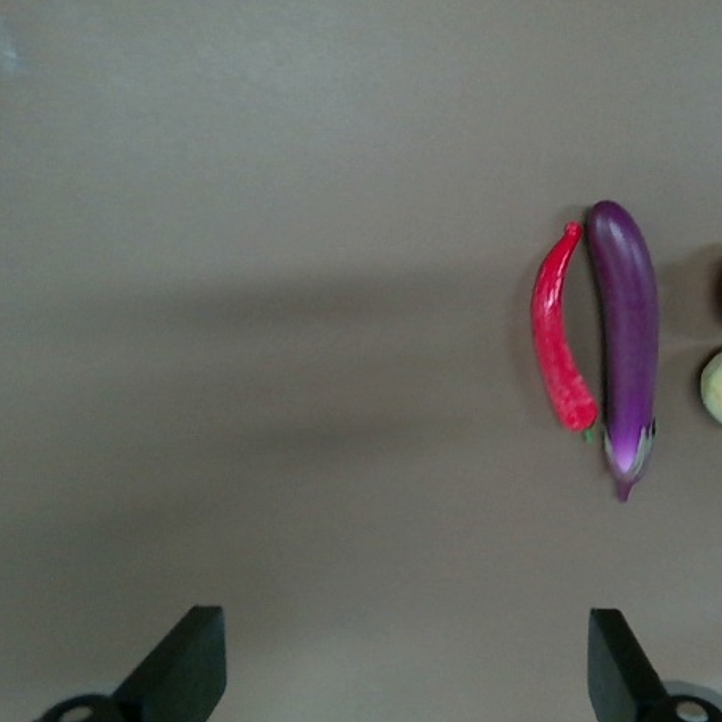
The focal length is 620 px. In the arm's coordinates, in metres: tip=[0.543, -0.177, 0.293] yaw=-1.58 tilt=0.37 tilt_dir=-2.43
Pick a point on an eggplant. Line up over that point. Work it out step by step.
Eggplant: at (624, 269)
Going straight down, the gripper lands at: (326, 334)
Error right in the image ~ 0.214 m
Error up in the image ~ 0.037 m
Image right, in the arm's axes = (cos(yaw), sin(yaw)) = (cos(-1.58), sin(-1.58)) = (-0.009, -1.000)
Image up, in the arm's axes = (-sin(yaw), cos(yaw)) = (1.000, -0.009)
Move = error right * image right + error up * image up = 0.214 * (-0.009, -1.000) + 0.037 * (1.000, -0.009) = (0.035, -0.214) m
New position = tip + move = (0.543, -0.177) + (0.035, -0.214) = (0.578, -0.391) m
Distance to move = sqrt(0.035**2 + (-0.214)**2) = 0.217 m
Lined up to begin with (within 0.02 m)? 0.217 >= 0.02, so no
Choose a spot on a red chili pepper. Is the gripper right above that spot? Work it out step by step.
Red chili pepper: at (574, 404)
Going straight down, the gripper lands at: (326, 334)
Error right in the image ~ 0.185 m
Error up in the image ~ -0.068 m
Image right, in the arm's axes = (cos(yaw), sin(yaw)) = (cos(-1.58), sin(-1.58)) = (-0.009, -1.000)
Image up, in the arm's axes = (-sin(yaw), cos(yaw)) = (1.000, -0.009)
Move = error right * image right + error up * image up = 0.185 * (-0.009, -1.000) + (-0.068) * (1.000, -0.009) = (-0.070, -0.184) m
New position = tip + move = (0.543, -0.177) + (-0.070, -0.184) = (0.473, -0.361) m
Distance to move = sqrt((-0.070)**2 + (-0.184)**2) = 0.197 m
Lined up (within 0.02 m)? 0.197 >= 0.02, so no
